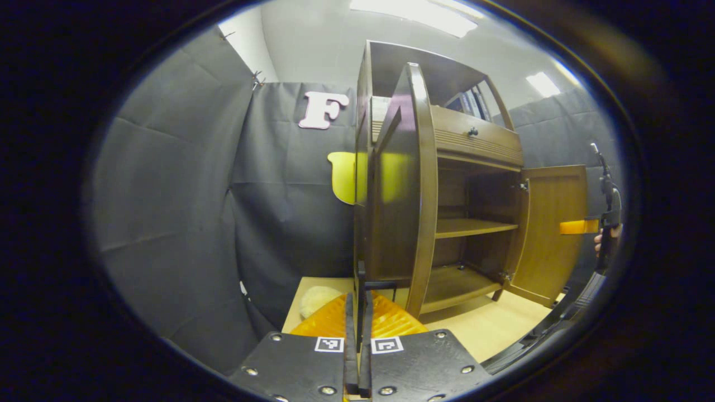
[request] Could you estimate how far the surface at 219,238 is from the camera (inches)? Just the number.
[reply] 23.7
[request] How far into the scene is the surface at 352,244, counting from the camera (inches)? Just the number.
[reply] 36.4
[request] Which is more close to camera, the surface at 509,205 or the surface at 228,125?
[reply] surface at 509,205
[request] Find the real distance, not the image one, between the surface at 248,249 and the surface at 352,244. Measure in inches. Just the number.
[reply] 21.8
[request] What's the straight distance from the surface at 228,125 over to the surface at 239,264 (inches)? Just the number.
[reply] 32.6
[request] How much distance separates the camera from the surface at 227,102 (inches)? Just the number.
[reply] 23.9
